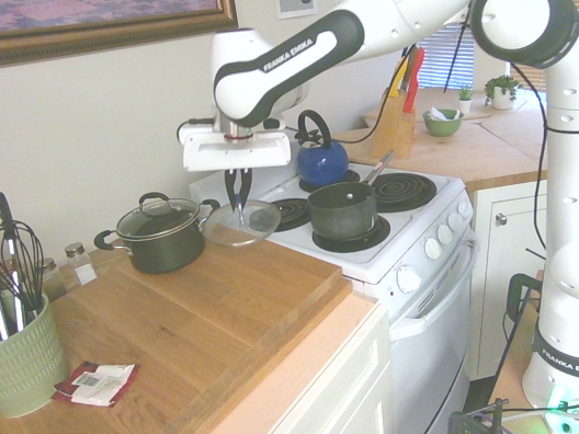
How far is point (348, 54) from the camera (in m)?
0.59
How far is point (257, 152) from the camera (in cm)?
83.8
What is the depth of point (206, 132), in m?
0.79
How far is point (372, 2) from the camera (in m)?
0.58
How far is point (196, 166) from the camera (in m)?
0.81
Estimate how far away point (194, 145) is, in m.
0.79
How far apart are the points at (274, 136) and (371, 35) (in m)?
0.31
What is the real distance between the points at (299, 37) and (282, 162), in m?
0.32
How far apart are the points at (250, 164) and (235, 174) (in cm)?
3.7
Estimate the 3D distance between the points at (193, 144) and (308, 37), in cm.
32.8
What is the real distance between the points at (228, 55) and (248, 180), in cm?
24.9
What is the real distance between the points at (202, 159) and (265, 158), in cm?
11.7
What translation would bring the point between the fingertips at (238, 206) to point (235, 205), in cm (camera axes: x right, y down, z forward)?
-0.3, -0.3, -1.5
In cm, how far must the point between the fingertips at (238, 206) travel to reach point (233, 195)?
3.5
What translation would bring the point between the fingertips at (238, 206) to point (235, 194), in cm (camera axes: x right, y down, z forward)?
0.0, -2.6, -2.6
